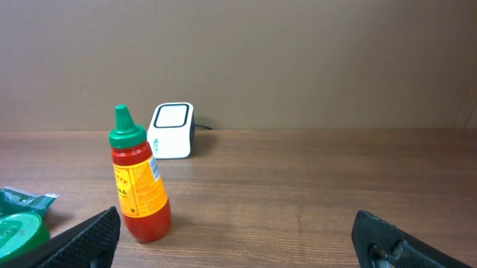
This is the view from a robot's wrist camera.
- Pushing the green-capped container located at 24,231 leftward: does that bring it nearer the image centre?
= no
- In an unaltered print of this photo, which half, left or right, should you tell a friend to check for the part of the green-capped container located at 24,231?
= left
